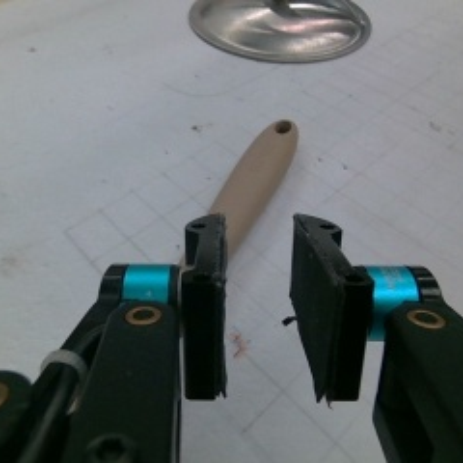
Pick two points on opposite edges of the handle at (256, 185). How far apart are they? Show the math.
Physical size ≈ 2.4 cm
Edges: (232, 170), (273, 195)
Size in pixels = √((273 - 232)² + (195 - 170)²) = 48 px
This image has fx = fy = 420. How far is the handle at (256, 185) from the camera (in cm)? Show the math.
Distance = focal length · physical size / size in pixels = 420 · 2.4 / 48 = 21.0 cm
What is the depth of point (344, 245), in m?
0.196
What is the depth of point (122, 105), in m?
0.266
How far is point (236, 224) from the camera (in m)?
0.192
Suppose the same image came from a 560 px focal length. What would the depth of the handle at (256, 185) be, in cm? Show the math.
Distance = focal length · physical size / size in pixels = 560 · 2.4 / 48 = 28.0 cm
